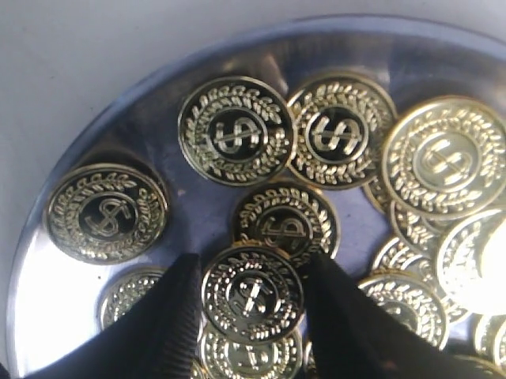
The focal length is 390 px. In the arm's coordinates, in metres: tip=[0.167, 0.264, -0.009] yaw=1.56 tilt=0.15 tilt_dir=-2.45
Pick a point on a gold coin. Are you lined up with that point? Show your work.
Gold coin: pixel (253, 294)
Going straight down, the gripper lands at: (256, 283)
Gap right in the picture ≈ 0.000 m
Gap up in the picture ≈ 0.000 m
Picture right, in the arm's axes = (cos(yaw), sin(yaw)) = (cos(1.56), sin(1.56)) = (0.011, 1.000)
Picture up, in the arm's axes = (-sin(yaw), cos(yaw)) = (-1.000, 0.011)
Move = gap right · picture right + gap up · picture up = 0.000 · (0.011, 1.000) + 0.000 · (-1.000, 0.011) = (0.000, 0.000) m
Goal = tip + move = (0.167, 0.264) + (0.000, 0.000) = (0.167, 0.264) m
Distance to move = √(0.000² + 0.000²) = 0.000 m
Lined up (within 0.02 m)? 0.000 < 0.02, so yes
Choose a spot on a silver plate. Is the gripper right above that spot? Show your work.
Silver plate: pixel (158, 119)
Going straight down, the gripper lands at: (256, 283)
Gap right in the picture ≈ -0.030 m
Gap up in the picture ≈ 0.049 m
Picture right, in the arm's axes = (cos(yaw), sin(yaw)) = (cos(1.56), sin(1.56)) = (0.011, 1.000)
Picture up, in the arm's axes = (-sin(yaw), cos(yaw)) = (-1.000, 0.011)
Move = gap right · picture right + gap up · picture up = -0.030 · (0.011, 1.000) + 0.049 · (-1.000, 0.011) = (-0.049, -0.029) m
Goal = tip + move = (0.167, 0.264) + (-0.049, -0.029) = (0.118, 0.235) m
Distance to move = √((-0.049)² + (-0.029)²) = 0.057 m
Lined up (within 0.02 m)? 0.057 ≥ 0.02, so no
